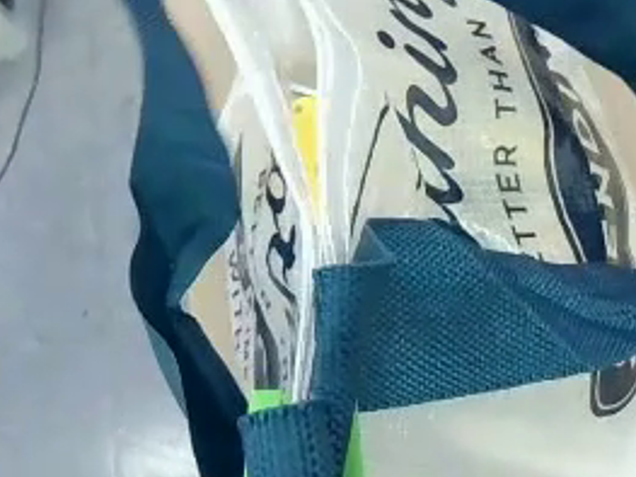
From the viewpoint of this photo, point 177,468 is 1.36m away.
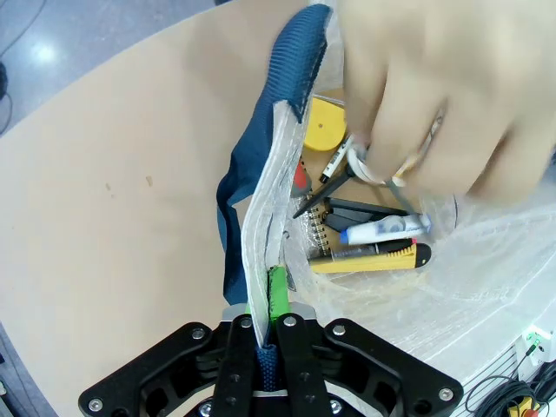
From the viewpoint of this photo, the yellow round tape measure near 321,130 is 0.34m away.
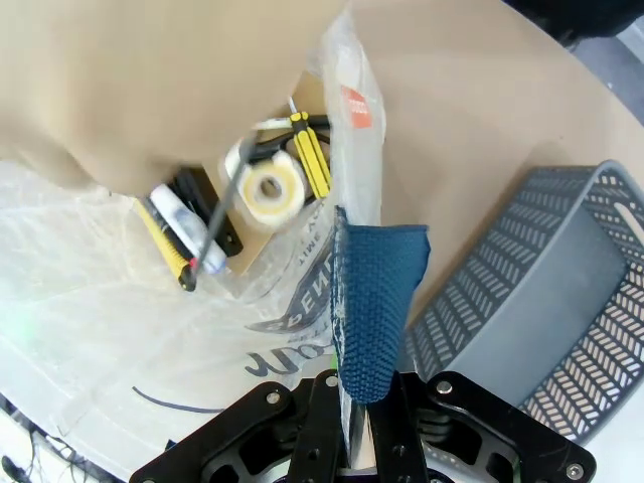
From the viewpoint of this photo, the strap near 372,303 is 0.08m away.
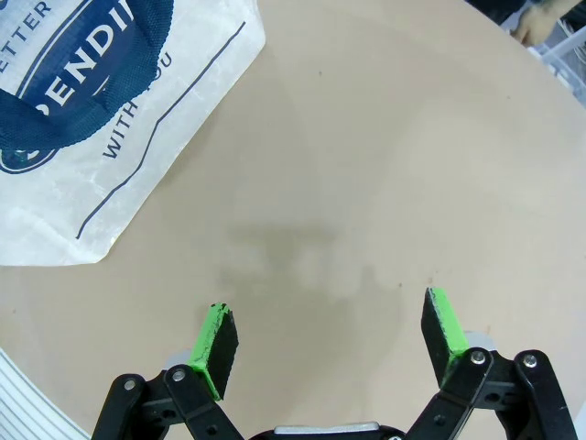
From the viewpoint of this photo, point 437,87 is 0.27m away.
